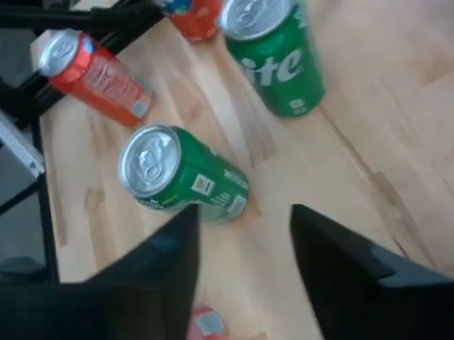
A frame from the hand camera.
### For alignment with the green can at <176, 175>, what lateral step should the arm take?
Roughly 4 cm to the left.

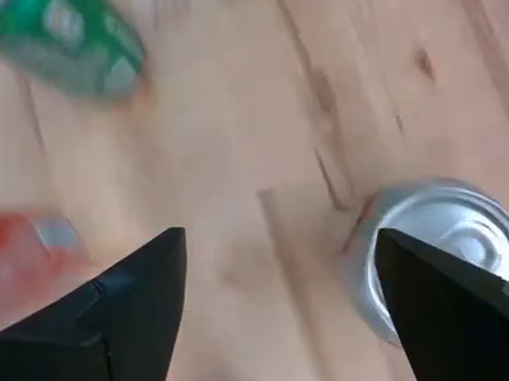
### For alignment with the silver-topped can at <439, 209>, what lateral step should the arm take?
Roughly 5 cm to the right.

